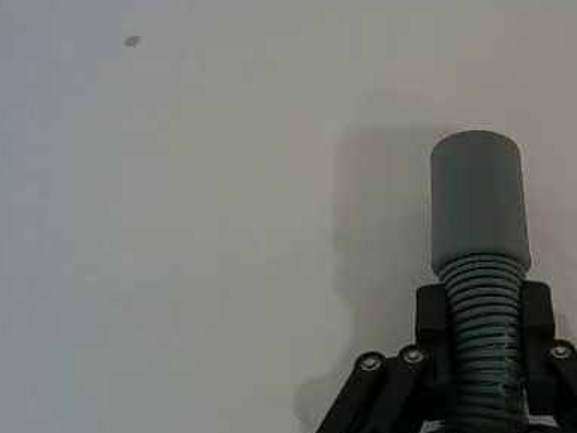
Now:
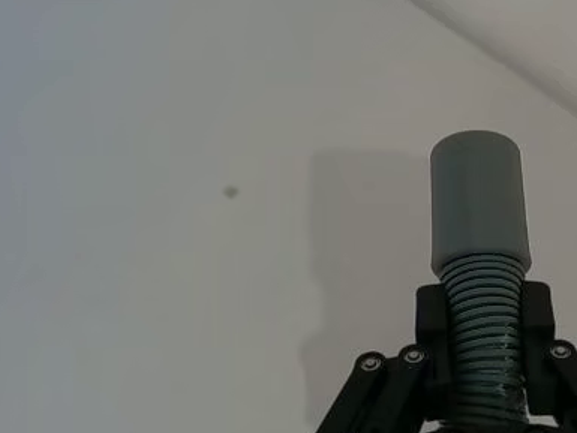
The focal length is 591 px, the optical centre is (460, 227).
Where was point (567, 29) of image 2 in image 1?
out of view
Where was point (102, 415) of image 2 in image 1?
[51, 294]
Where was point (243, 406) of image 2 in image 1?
[203, 241]
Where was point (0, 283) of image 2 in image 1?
out of view
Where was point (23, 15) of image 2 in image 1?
out of view
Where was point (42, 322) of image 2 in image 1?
out of view
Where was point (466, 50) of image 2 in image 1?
out of view
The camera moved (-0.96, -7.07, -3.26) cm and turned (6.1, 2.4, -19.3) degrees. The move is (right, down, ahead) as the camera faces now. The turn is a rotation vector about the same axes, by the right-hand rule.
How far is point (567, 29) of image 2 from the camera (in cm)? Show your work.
Match in image 1: out of view, so can't triangulate
Depth by eye ≈ 28.0 cm
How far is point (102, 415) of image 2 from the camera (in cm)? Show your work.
Match in image 1: (51, 294)
Lens distortion: small
Without the rotation = (51, 294) rotated by (-6.1, -2.4, 19.3) degrees = (2, 211)
Parallax in y = 211 − 415 = -204 px
Pixels from centre = 211 − 227 = -16 px
Depth = (focal length × move down − pixels from centre × move ahead) ÷ parallax = (591 × (-7.07) − (-16) × (-3.26)) ÷ (-204) = (-4178.37 − 52.16) ÷ (-204) = -4230.53 ÷ (-204) = 20.7 cm
